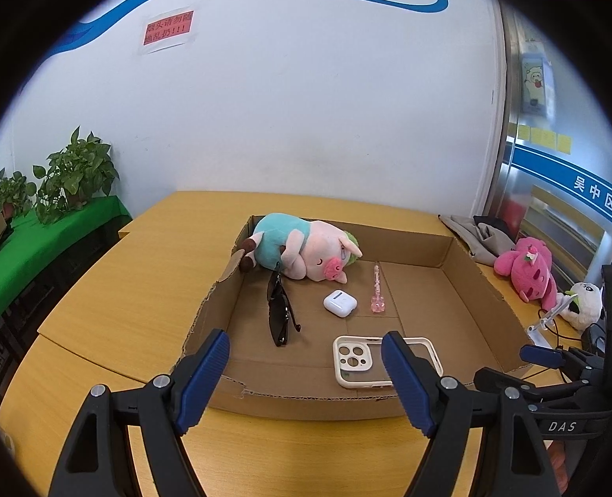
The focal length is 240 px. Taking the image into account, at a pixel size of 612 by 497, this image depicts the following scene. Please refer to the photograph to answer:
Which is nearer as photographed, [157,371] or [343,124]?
[157,371]

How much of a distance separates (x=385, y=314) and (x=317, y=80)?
77.1 cm

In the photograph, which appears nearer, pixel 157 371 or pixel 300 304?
pixel 157 371

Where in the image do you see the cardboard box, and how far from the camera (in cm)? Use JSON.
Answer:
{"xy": [476, 277], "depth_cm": 36.8}

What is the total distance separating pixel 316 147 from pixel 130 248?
673 mm

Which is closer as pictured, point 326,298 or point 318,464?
point 318,464

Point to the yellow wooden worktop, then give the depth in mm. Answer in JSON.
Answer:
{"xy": [138, 269], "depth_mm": 398}

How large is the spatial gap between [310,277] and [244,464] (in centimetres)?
30.2

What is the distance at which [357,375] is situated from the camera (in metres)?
0.256

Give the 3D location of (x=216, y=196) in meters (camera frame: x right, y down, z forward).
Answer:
(-0.324, -0.195, 0.829)

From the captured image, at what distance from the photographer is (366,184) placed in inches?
34.54

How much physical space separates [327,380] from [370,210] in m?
0.679

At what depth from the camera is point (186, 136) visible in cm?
77.5

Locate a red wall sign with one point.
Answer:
[168,29]

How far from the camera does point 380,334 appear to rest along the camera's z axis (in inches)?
12.60

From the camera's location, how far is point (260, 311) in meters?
0.337

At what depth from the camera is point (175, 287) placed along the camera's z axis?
1.219 ft

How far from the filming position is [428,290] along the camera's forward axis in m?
0.425

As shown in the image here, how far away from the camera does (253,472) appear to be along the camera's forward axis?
149mm

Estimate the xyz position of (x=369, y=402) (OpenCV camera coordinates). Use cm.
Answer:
(5.3, 12.6, 16.4)
